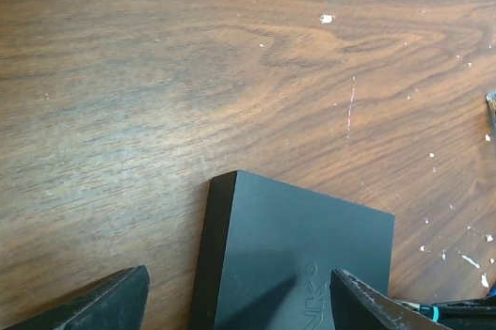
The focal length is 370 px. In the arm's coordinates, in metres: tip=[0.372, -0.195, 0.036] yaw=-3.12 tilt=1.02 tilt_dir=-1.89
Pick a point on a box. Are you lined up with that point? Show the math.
Box: pixel (290, 298)
Spot straight below the gripper: (238, 276)
Gap right in the image ≈ 0.026 m
Gap up in the image ≈ -0.010 m
Image right, in the arm's axes = (cos(yaw), sin(yaw)) = (cos(-3.12), sin(-3.12)) = (-1.000, -0.022)
Image up, in the arm's axes = (-sin(yaw), cos(yaw)) = (0.022, -1.000)
Move = gap right × image right + gap up × image up = 0.026 × (-1.000, -0.022) + (-0.010) × (0.022, -1.000) = (-0.026, 0.009) m
Goal = tip + move = (0.372, -0.195) + (-0.026, 0.009) = (0.346, -0.186) m
Distance to move = √((-0.026)² + 0.009²) = 0.028 m
Lined up (within 0.02 m)? 0.028 ≥ 0.02, so no
